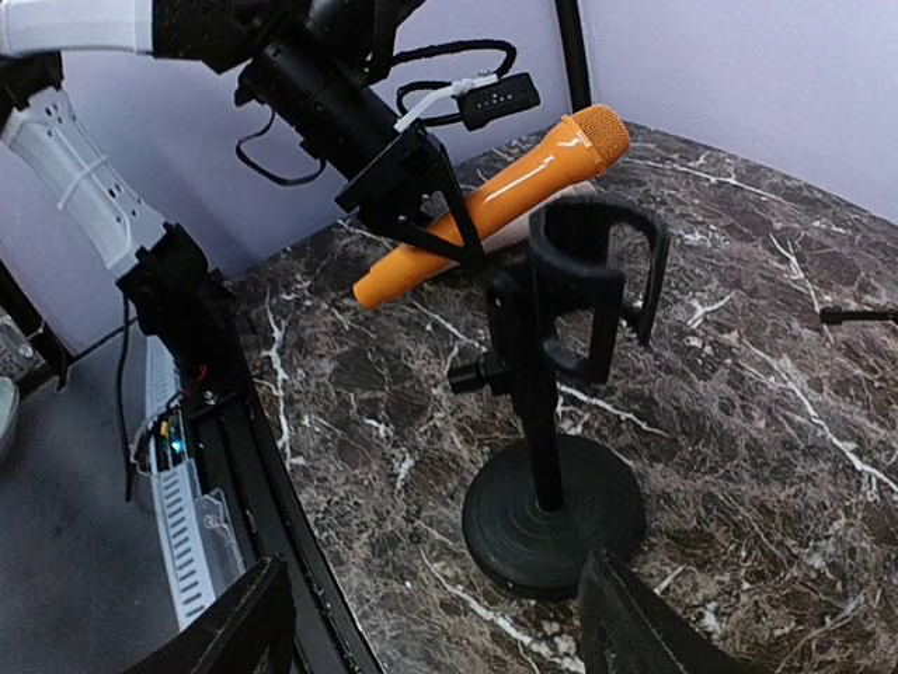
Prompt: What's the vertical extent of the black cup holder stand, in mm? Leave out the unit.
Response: 218

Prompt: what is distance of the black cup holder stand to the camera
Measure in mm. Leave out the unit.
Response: 272

